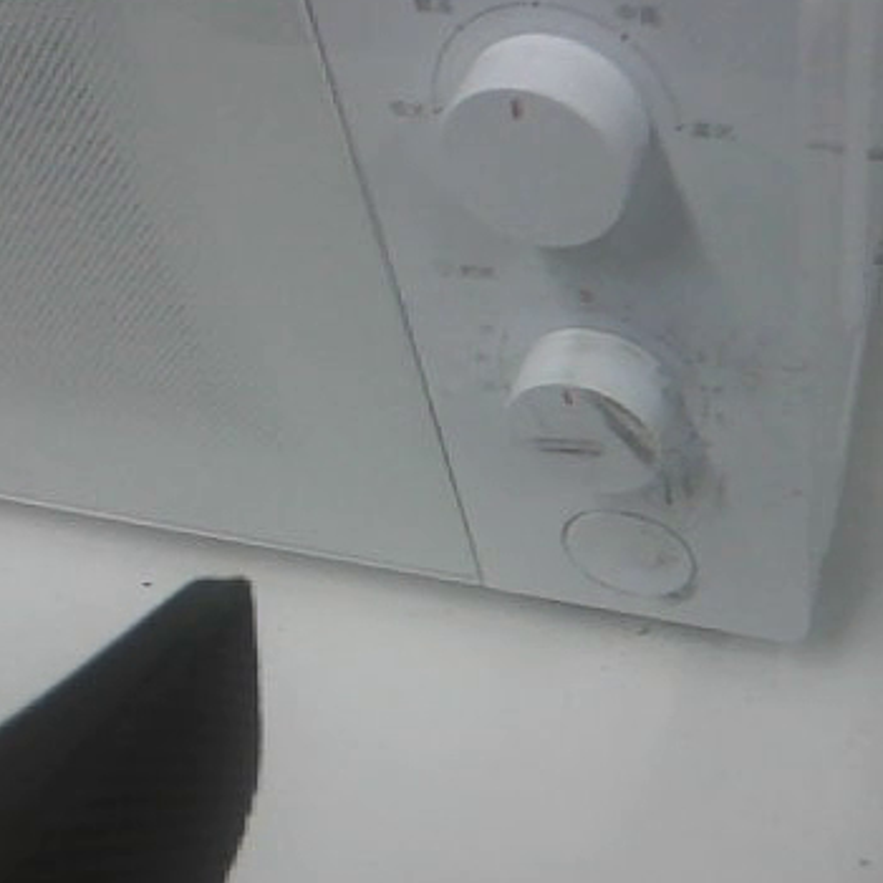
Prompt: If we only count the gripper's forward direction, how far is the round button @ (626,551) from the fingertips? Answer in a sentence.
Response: In the pointing direction, the distance still to close between the jaws and the round button @ (626,551) is 187 mm.

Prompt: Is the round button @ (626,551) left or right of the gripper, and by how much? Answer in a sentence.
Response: The horizontal offset in the image from the tool tip to the round button @ (626,551) is 11 mm to the right.

